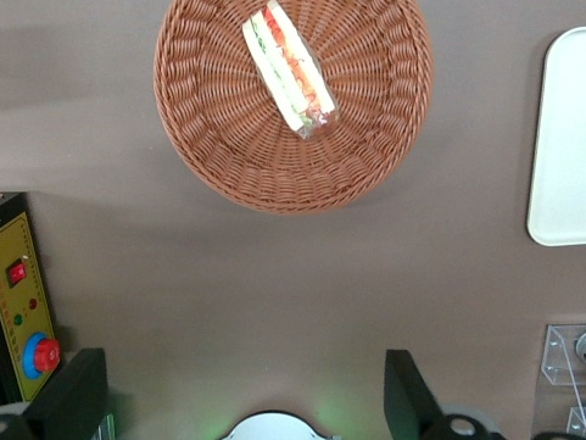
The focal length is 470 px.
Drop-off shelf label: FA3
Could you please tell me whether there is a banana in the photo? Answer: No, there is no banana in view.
Compute the depth of point 26,187 in camera coordinates. I need it in millimeters. Answer: 597
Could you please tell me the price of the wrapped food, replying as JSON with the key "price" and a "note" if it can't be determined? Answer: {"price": null, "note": "I can't tell the price from the photo."}
Estimate the distance between the camera and the basket at 210,139. I need it in millimeters. Answer: 550
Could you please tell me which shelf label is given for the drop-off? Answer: The drop-off shelf label is FA3.
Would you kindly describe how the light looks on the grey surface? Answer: Soft, with faint reflections and shadows.
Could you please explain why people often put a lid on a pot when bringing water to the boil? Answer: A lid traps heat and steam, so the water boils sooner and uses less energy.
How far does the camera sit from point 138,204? I need it in millimeters. Answer: 605
which is nearer, point 519,24 or point 184,212 Answer: point 519,24
